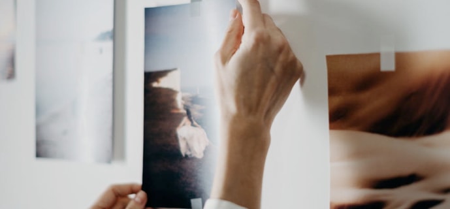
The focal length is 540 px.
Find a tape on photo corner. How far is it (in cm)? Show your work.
Position in the image: (387, 53)
Edges: (387, 71), (388, 35)
Span in the image = √((388 - 387)² + (71 - 35)²) = 36 px
Actual span ≈ 4.1 cm
Depth = focal length × actual span / span in the image = 540 × 4.1 / 36 = 61.5 cm
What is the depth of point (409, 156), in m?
0.608
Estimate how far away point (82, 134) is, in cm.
77.5
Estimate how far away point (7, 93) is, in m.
0.855
